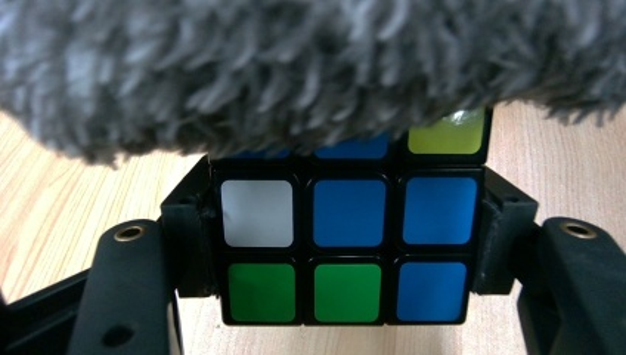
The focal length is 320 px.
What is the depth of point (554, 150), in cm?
16.9
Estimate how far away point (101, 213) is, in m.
0.21
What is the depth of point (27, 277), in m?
0.20
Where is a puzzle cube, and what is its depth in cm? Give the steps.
Location: (347, 244)
Edges: (216, 217), (479, 217)
Span in the image = 479 - 216 = 263 px
Physical span ≈ 6.3 cm
Depth = focal length · physical span / span in the image = 320 · 6.3 / 263 = 7.7 cm
